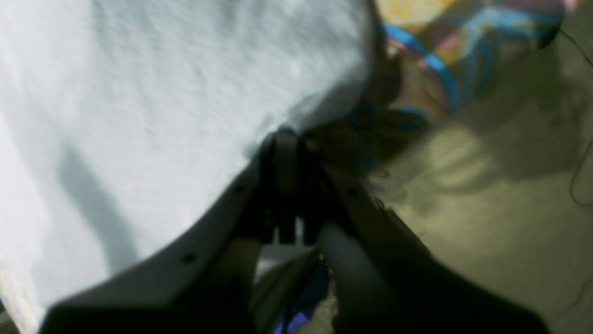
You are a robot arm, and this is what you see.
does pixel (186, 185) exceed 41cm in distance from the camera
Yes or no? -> No.
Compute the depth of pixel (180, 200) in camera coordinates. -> ~22.4cm.
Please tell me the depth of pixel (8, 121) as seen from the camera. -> ~31.5cm.
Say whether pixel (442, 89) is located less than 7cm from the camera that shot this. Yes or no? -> No.
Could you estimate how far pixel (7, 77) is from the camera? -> ~28.9cm.
